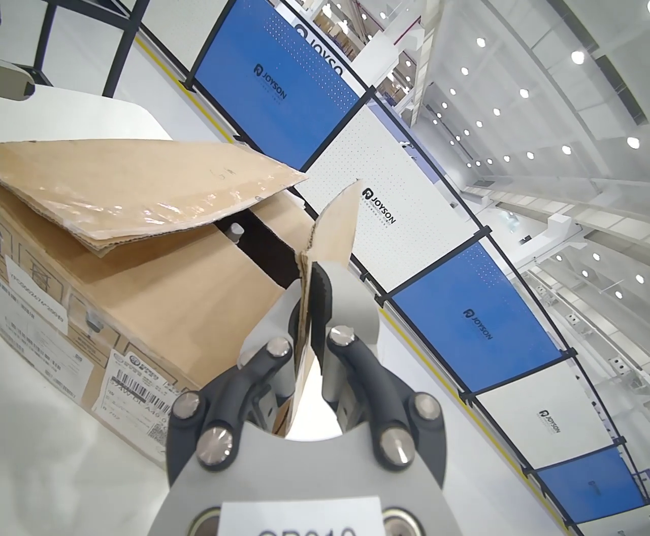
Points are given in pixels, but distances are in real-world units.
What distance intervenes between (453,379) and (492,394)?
0.375m

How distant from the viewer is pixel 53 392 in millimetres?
204

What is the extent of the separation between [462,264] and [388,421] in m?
2.471

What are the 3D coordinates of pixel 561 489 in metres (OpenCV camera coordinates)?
(2.711, 2.339, 2.337)

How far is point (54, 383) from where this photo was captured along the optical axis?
0.204m

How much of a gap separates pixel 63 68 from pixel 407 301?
122.36 inches

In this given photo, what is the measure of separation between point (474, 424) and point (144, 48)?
4924mm

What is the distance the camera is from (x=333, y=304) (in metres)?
0.101

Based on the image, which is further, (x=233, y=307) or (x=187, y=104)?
(x=187, y=104)

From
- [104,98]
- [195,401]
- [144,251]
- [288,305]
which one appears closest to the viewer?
[195,401]

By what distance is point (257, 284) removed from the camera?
18.3cm

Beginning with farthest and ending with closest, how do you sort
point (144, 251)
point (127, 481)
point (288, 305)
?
point (127, 481)
point (144, 251)
point (288, 305)

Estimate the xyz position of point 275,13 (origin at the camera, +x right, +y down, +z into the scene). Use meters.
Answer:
(-0.312, -2.204, 1.918)

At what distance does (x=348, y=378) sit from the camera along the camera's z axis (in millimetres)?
80

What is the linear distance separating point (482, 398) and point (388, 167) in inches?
97.64

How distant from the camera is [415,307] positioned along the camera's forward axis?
245.0 centimetres

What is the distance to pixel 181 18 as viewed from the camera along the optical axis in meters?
2.151

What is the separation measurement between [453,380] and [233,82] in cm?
372.7

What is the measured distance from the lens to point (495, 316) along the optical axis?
7.149 ft

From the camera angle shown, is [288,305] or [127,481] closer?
[288,305]

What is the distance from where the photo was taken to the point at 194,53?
2.256m

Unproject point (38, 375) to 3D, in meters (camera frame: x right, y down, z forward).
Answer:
(-0.240, 0.090, 0.203)

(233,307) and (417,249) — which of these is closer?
(233,307)
